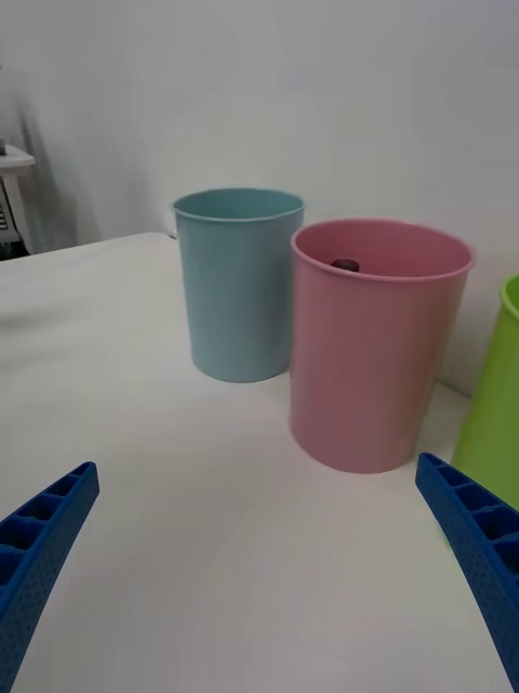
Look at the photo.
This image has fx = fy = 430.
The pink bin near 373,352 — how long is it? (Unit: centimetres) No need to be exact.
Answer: 27
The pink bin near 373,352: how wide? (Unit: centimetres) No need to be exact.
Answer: 14
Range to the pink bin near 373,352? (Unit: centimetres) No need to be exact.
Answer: 36
